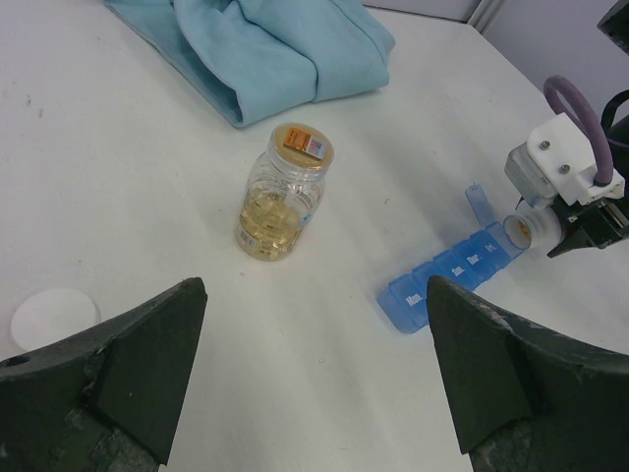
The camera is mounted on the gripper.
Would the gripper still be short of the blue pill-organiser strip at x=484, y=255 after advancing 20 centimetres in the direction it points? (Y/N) N
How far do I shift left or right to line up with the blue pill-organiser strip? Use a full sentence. Compared with the fingertips, the blue pill-organiser strip sits off to the side by 14.8 centimetres to the right.
